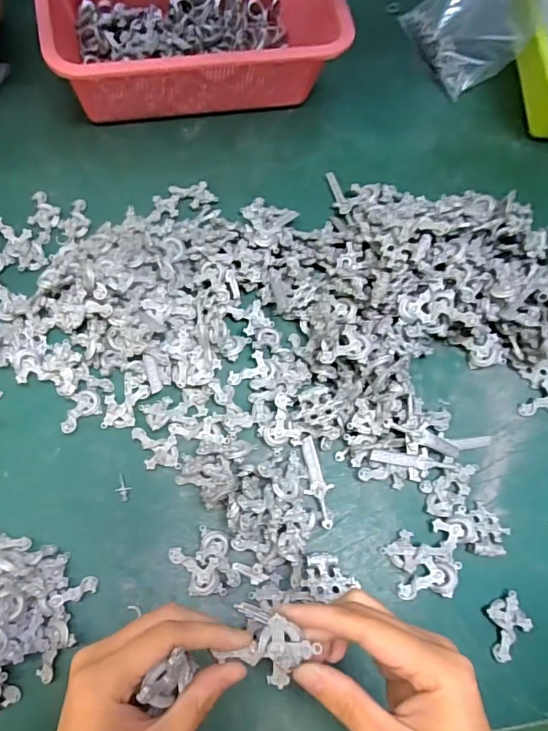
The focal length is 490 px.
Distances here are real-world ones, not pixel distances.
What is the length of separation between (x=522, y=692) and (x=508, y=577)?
82 millimetres

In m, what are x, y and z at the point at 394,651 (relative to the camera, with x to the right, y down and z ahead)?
(0.053, 0.130, 0.214)

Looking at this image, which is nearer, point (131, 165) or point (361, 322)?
point (361, 322)

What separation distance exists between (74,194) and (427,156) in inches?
15.23

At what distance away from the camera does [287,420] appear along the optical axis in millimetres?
422

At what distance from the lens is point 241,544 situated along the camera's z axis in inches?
14.21

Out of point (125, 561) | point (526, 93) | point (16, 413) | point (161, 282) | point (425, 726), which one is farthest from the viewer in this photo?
point (526, 93)

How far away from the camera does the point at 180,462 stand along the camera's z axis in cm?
39.7

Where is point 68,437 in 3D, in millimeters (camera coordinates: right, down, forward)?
(-177, 63, 398)

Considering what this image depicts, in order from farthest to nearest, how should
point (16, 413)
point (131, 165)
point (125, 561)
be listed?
point (131, 165)
point (16, 413)
point (125, 561)

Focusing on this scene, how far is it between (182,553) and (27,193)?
1.303 feet

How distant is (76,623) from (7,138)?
0.493 meters

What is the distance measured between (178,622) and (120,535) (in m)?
0.174

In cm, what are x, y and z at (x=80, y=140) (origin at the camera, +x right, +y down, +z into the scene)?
(-21.0, -23.4, 54.2)

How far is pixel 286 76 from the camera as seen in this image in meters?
0.578

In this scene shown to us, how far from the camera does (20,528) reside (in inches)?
14.06

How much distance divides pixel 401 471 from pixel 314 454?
0.073 metres

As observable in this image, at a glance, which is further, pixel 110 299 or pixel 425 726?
pixel 110 299

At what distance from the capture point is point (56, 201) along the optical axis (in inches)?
19.85

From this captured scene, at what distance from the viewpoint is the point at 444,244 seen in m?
0.485

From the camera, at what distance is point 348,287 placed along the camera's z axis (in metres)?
0.467

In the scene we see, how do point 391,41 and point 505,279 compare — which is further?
point 391,41

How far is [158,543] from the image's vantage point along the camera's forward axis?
367mm
